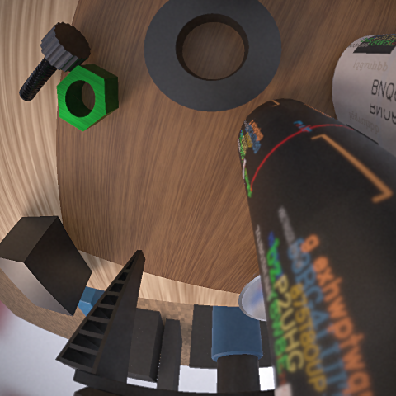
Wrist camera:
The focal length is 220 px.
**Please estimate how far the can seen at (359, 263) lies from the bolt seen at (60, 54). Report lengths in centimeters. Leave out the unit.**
12.8

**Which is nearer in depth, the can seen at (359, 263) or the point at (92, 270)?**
can seen at (359, 263)

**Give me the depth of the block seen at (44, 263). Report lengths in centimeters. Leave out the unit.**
14.3

